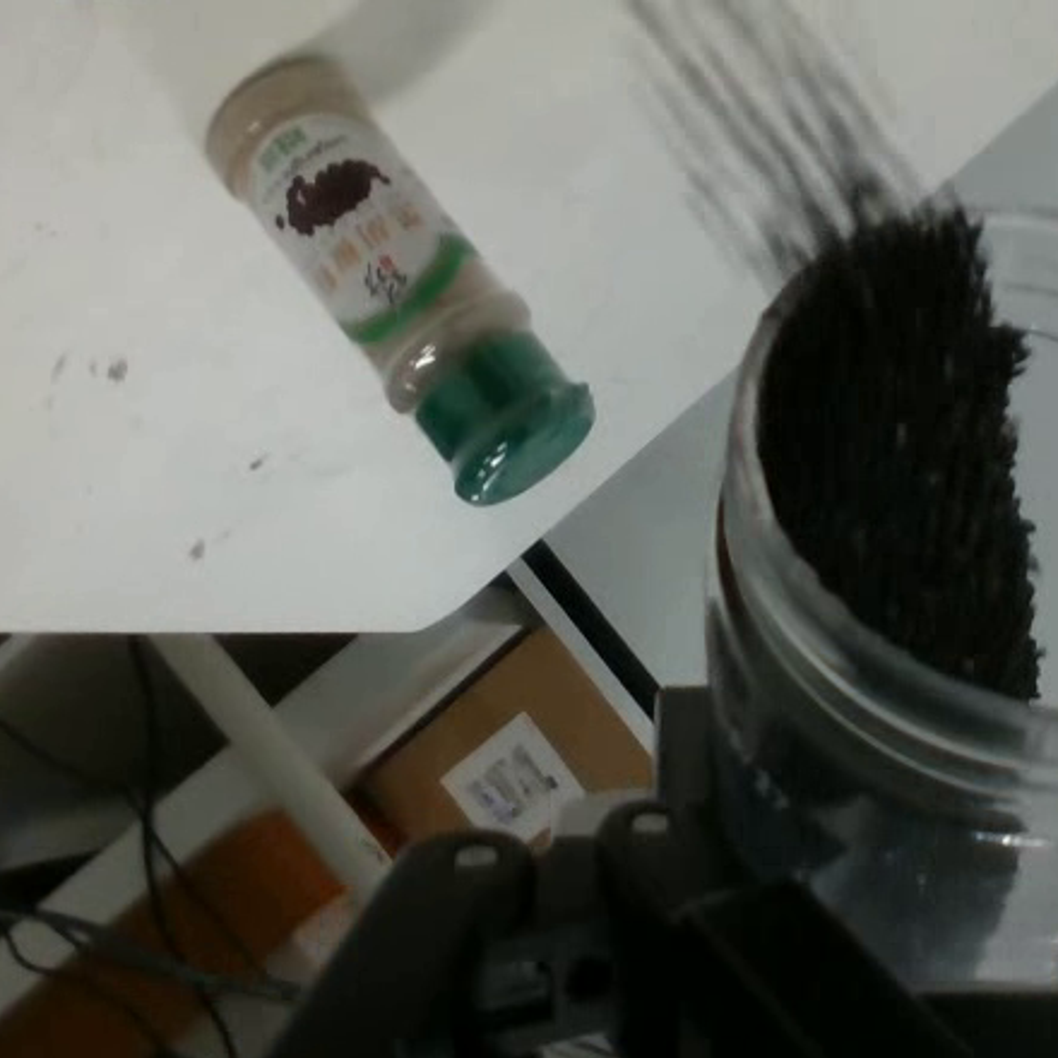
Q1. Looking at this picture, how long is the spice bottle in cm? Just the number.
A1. 10.8

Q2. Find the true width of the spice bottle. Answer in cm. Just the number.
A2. 3.4

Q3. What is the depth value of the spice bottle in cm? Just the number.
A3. 31.5

